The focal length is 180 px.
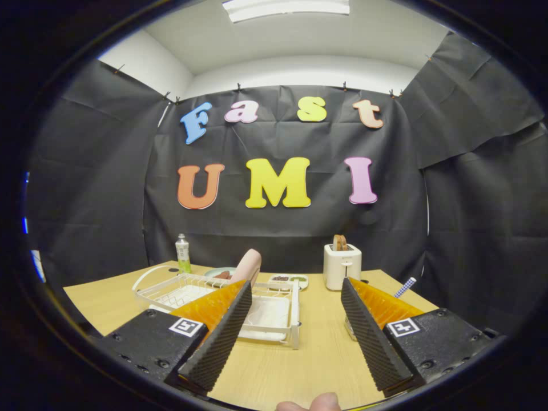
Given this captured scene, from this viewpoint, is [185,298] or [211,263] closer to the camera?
[185,298]

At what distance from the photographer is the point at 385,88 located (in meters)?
0.969

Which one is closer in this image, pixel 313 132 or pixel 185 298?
pixel 185 298

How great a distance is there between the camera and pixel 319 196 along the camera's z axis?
0.929 m

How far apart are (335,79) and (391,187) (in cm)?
105.8

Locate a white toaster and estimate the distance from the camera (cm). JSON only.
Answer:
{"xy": [342, 267], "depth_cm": 55.3}

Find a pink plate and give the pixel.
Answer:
(248, 265)

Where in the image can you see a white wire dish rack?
[277, 334]

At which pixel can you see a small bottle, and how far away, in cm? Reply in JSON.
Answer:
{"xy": [182, 254], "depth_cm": 68.1}

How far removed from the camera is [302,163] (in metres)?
0.967

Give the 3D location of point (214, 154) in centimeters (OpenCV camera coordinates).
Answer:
(-35.9, -34.2, 101.9)

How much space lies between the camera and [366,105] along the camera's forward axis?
0.953 m

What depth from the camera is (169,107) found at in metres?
1.082

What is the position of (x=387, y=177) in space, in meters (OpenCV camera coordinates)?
(0.638, -0.188, 0.890)

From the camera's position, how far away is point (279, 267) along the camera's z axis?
0.888 meters

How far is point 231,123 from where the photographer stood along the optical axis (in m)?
1.040

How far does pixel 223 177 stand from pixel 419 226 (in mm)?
1147

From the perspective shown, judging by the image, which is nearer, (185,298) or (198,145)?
(185,298)

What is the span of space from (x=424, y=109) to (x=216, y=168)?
1.331 meters

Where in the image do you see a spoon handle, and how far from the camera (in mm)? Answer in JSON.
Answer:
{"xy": [406, 287], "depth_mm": 249}

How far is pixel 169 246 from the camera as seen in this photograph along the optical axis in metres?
0.964

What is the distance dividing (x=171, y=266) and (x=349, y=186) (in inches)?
41.15
